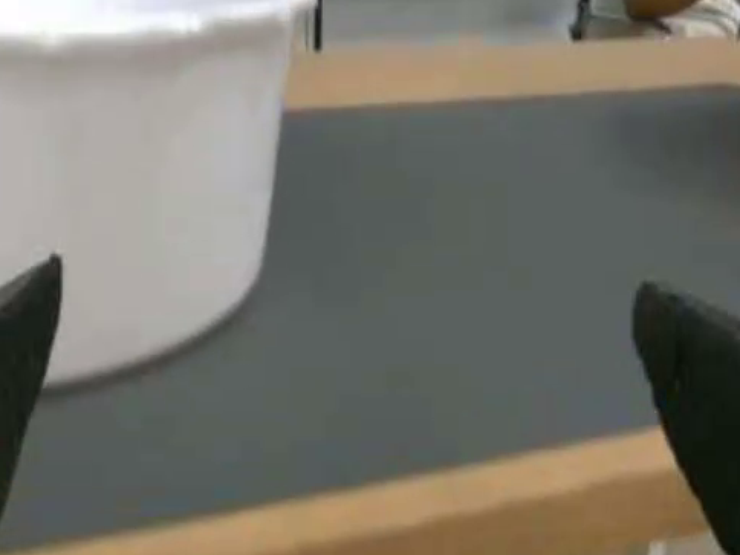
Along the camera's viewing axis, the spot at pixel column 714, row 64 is 840 mm out.
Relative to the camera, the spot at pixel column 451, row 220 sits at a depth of 392 mm.
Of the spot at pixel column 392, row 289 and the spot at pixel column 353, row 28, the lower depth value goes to the spot at pixel column 392, row 289.
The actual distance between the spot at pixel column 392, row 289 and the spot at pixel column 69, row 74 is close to 156 mm.
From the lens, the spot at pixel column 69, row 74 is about 208 mm away.
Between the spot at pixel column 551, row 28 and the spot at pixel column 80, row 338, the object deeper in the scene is the spot at pixel column 551, row 28.
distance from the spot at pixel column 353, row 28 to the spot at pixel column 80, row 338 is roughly 3074 mm
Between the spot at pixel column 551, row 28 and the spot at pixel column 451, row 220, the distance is 3366 mm.
